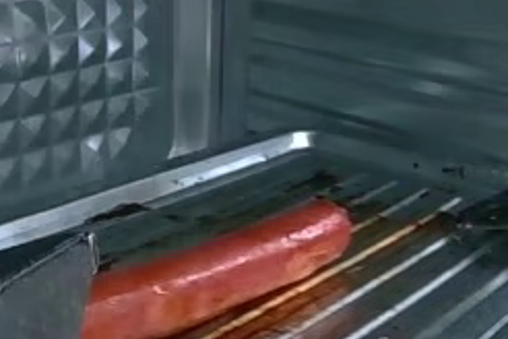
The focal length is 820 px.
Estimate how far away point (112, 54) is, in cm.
35.5
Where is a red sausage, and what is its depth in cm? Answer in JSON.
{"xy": [141, 304], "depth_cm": 23.6}
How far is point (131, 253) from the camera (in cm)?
28.6
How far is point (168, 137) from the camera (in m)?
0.394
